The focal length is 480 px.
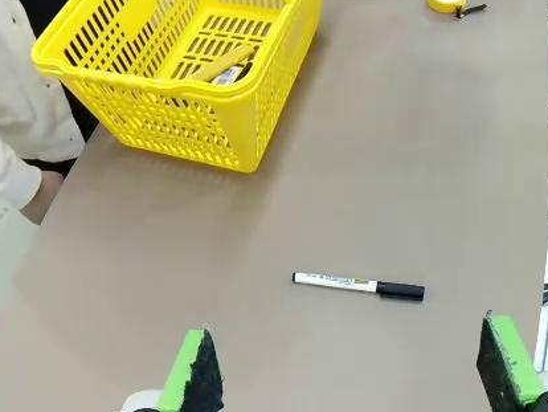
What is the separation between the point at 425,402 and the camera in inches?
16.73

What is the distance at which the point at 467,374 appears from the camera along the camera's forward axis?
431 mm

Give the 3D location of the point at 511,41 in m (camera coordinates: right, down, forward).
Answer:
(0.356, -0.250, 0.633)

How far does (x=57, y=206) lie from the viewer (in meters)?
0.578

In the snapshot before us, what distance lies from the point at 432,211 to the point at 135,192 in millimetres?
354

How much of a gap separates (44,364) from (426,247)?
450mm

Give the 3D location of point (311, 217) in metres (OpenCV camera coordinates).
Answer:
(0.042, 0.013, 0.534)

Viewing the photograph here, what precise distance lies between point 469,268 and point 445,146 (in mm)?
160

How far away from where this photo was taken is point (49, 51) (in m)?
0.453

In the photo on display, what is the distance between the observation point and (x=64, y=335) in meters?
0.498

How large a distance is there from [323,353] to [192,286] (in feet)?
0.514

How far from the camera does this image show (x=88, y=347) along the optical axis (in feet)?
1.607

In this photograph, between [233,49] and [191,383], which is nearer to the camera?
[191,383]

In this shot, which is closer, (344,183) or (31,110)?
(344,183)

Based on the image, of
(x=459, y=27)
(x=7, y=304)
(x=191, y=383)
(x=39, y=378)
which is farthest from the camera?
(x=459, y=27)

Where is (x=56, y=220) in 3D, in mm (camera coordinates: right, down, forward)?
(-278, 20, 568)

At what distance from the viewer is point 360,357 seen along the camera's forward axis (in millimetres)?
455

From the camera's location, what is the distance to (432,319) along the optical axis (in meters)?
0.463

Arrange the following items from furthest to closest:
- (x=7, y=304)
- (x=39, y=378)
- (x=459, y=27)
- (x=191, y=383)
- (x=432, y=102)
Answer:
(x=459, y=27) → (x=432, y=102) → (x=7, y=304) → (x=39, y=378) → (x=191, y=383)

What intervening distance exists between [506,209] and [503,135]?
0.357ft

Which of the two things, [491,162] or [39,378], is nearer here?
[39,378]

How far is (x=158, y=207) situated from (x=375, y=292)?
269mm

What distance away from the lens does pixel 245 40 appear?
673 millimetres
